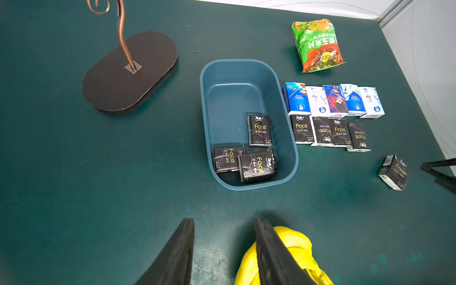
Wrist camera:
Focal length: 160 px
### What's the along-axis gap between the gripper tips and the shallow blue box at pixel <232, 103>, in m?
Approximately 0.295 metres.

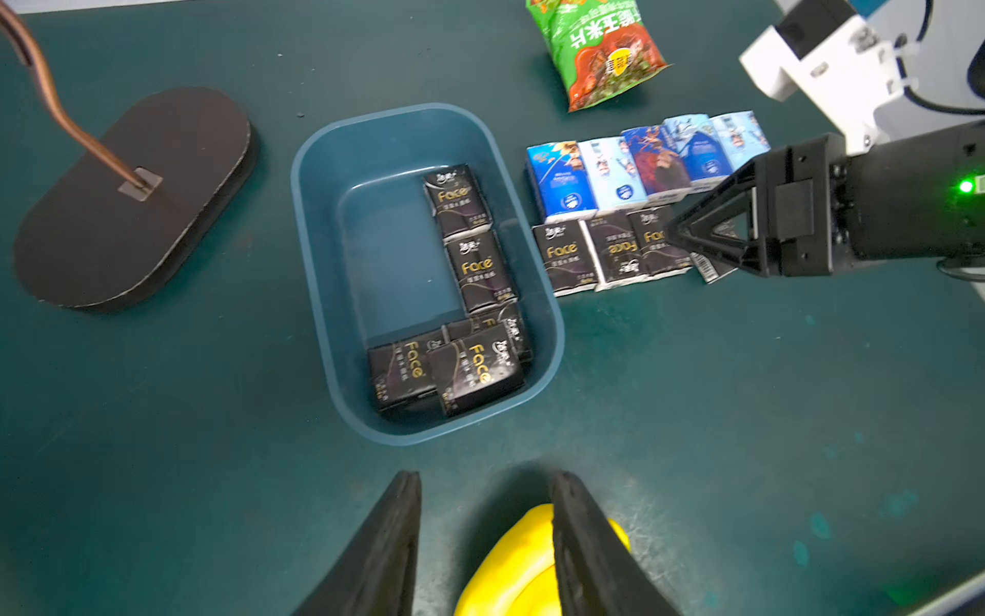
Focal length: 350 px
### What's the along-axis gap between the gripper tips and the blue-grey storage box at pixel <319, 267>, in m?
Approximately 0.171 metres.

